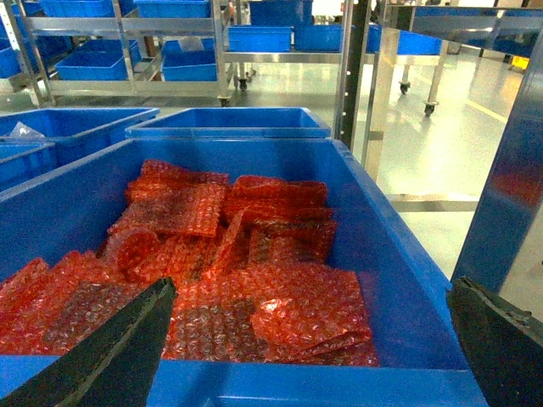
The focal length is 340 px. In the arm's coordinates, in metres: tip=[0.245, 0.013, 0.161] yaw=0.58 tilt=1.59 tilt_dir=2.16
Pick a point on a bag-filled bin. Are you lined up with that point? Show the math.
Bag-filled bin: pixel (339, 385)
Where the gripper would land if lowered straight down: (301, 384)
Error right in the image ≈ 0.014 m
Error up in the image ≈ 0.000 m
Image right, in the arm's axes = (cos(yaw), sin(yaw)) = (cos(0.58), sin(0.58)) = (0.836, 0.548)
Image up, in the arm's axes = (-sin(yaw), cos(yaw)) = (-0.548, 0.836)
Move = error right × image right + error up × image up = 0.014 × (0.836, 0.548) + 0.000 × (-0.548, 0.836) = (0.012, 0.008) m
New position = tip + move = (0.245, 0.013) + (0.012, 0.008) = (0.257, 0.021) m
Distance to move = √(0.012² + 0.008²) = 0.014 m
Lined up (within 0.02 m)? 0.014 < 0.02, so yes
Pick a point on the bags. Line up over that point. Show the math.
Bags: pixel (220, 271)
Where the gripper would land if lowered straight down: (301, 384)
Error right in the image ≈ -0.067 m
Error up in the image ≈ 0.179 m
Image right, in the arm's axes = (cos(yaw), sin(yaw)) = (cos(0.58), sin(0.58)) = (0.836, 0.548)
Image up, in the arm's axes = (-sin(yaw), cos(yaw)) = (-0.548, 0.836)
Move = error right × image right + error up × image up = -0.067 × (0.836, 0.548) + 0.179 × (-0.548, 0.836) = (-0.154, 0.113) m
New position = tip + move = (0.245, 0.013) + (-0.154, 0.113) = (0.091, 0.126) m
Distance to move = √((-0.154)² + 0.113²) = 0.191 m
Already lined up (within 0.02 m)? 0.191 ≥ 0.02, so no
